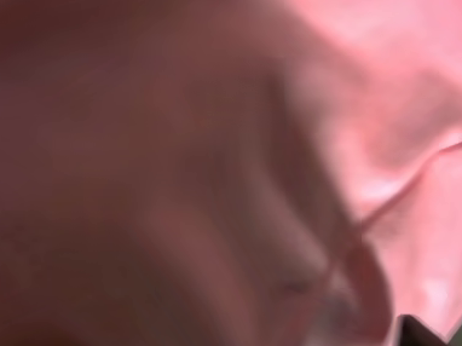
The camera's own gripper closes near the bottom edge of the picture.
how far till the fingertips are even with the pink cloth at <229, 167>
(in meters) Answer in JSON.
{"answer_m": 0.015}
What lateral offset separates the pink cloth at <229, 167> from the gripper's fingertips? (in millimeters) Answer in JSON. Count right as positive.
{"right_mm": -13}
